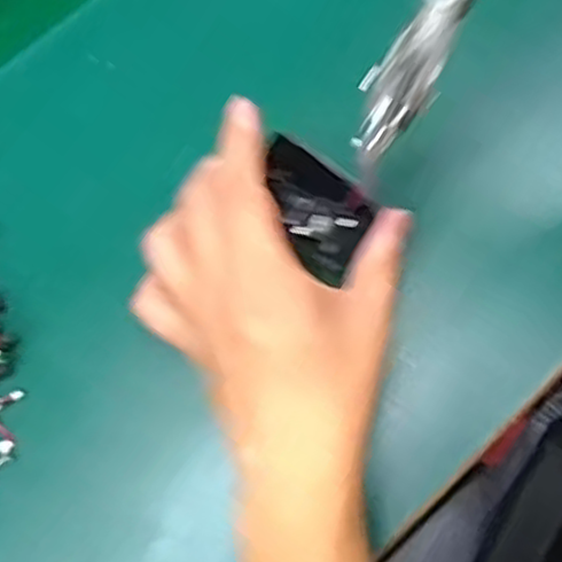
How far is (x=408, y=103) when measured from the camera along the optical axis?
298 mm

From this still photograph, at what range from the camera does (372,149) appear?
0.300 metres

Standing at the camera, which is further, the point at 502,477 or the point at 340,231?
the point at 502,477

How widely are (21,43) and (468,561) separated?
44.3 cm

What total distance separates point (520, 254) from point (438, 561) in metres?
0.215

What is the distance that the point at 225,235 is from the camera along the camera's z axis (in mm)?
356

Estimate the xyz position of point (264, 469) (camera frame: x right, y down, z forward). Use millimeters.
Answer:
(-6, 79, 351)

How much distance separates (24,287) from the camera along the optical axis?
1.548 ft

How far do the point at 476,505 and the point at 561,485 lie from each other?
0.094 m

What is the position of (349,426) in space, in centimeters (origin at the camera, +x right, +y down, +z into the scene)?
(3.0, 6.2, 35.5)

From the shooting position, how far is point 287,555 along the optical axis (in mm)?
345

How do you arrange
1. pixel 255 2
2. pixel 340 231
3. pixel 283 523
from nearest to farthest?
pixel 283 523 < pixel 340 231 < pixel 255 2

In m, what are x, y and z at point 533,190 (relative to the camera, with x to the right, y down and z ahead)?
(0.178, -0.063, 0.550)

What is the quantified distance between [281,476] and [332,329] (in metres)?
0.065

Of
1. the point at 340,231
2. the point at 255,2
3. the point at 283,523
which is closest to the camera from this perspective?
the point at 283,523

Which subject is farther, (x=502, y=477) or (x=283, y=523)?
(x=502, y=477)

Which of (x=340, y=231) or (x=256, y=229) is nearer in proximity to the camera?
(x=256, y=229)

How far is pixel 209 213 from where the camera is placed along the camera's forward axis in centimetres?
36.2

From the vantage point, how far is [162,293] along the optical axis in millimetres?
384

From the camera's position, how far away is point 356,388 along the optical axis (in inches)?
14.19

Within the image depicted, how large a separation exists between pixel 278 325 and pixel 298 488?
0.224ft

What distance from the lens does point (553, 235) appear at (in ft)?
1.831

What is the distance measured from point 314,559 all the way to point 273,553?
0.68 inches
